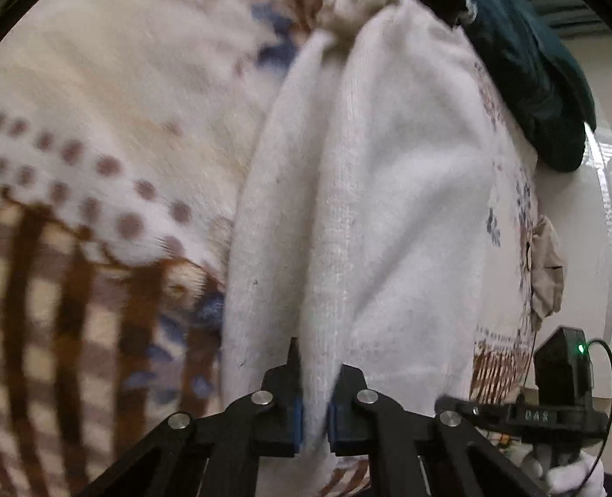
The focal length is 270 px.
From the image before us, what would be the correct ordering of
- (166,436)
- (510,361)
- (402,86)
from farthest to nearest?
(510,361), (402,86), (166,436)

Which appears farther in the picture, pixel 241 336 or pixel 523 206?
pixel 523 206

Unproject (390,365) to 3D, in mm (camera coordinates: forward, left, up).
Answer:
(171, -61, -83)

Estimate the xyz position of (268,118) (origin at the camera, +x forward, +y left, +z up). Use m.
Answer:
(0.141, 0.022, 0.076)

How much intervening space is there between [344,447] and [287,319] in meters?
0.074

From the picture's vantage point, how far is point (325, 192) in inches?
4.48

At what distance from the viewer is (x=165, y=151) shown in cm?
10.3

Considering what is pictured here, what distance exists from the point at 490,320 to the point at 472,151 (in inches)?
9.14

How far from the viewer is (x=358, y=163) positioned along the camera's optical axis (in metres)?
0.117

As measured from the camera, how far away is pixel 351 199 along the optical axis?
11.2 centimetres

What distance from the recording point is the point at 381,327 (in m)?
0.165

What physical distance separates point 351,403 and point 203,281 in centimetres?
8.6

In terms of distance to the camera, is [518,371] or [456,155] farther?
[518,371]

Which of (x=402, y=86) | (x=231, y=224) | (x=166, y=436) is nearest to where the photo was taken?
(x=166, y=436)

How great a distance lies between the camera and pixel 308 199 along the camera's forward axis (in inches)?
5.60

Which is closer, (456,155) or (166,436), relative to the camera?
(166,436)

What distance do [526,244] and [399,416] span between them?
61.1 cm

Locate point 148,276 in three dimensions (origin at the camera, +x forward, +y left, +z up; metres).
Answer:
(0.099, 0.067, -0.010)

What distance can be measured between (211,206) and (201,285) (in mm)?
40

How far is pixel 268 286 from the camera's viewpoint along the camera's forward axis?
0.132 meters

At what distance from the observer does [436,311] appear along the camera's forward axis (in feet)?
0.634

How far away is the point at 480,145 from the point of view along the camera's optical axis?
0.230 metres

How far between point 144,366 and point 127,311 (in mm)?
26
